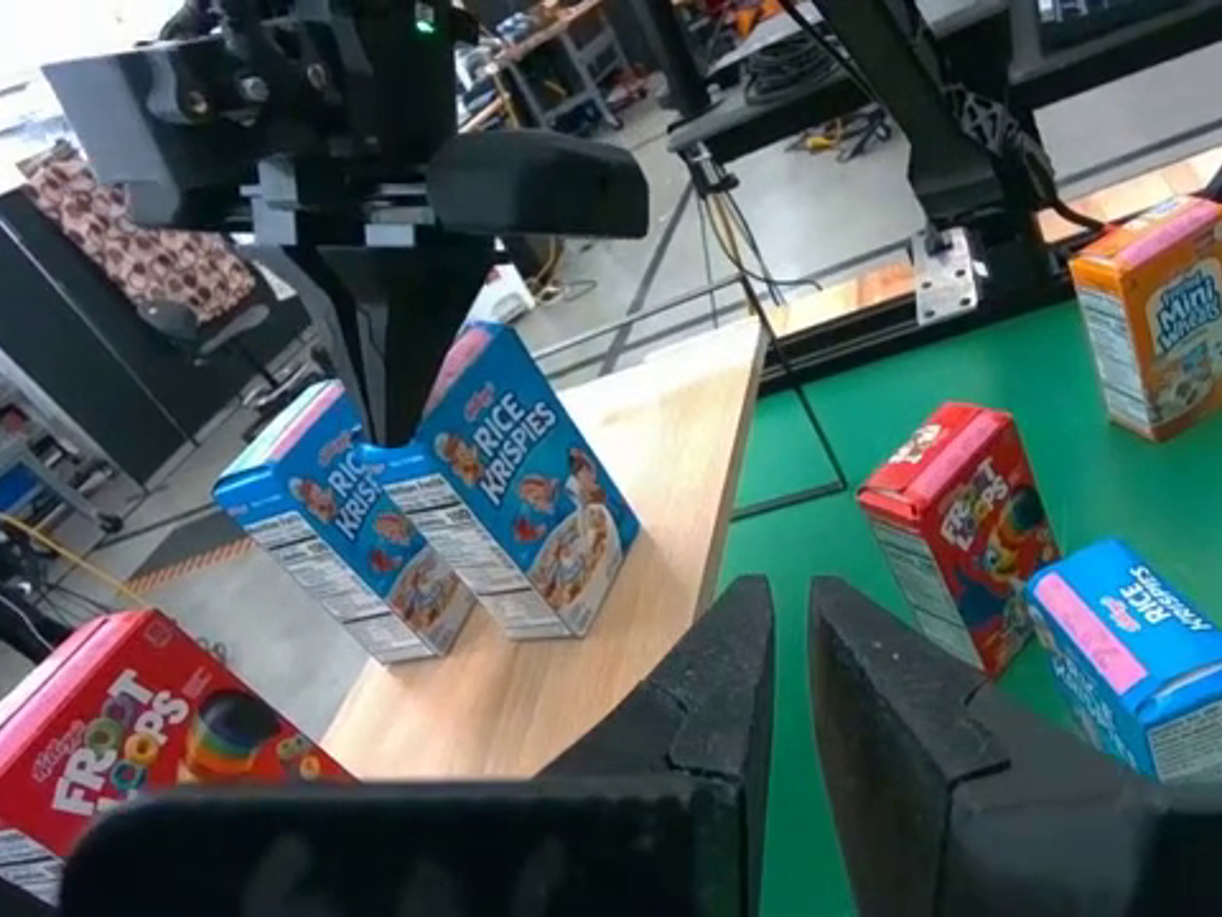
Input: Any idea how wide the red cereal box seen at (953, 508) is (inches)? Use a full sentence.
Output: For the red cereal box seen at (953, 508), the width is 3.2 inches.
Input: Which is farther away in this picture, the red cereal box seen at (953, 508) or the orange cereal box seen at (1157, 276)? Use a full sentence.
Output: Of the red cereal box seen at (953, 508) and the orange cereal box seen at (1157, 276), the more distant from the viewpoint is the orange cereal box.
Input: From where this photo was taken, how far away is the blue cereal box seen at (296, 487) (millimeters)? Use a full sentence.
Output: In camera coordinates, the blue cereal box seen at (296, 487) has a depth of 345 millimeters.
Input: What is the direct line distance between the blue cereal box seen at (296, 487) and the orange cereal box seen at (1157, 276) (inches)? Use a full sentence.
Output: The distance from the blue cereal box seen at (296, 487) to the orange cereal box seen at (1157, 276) is 17.3 inches.
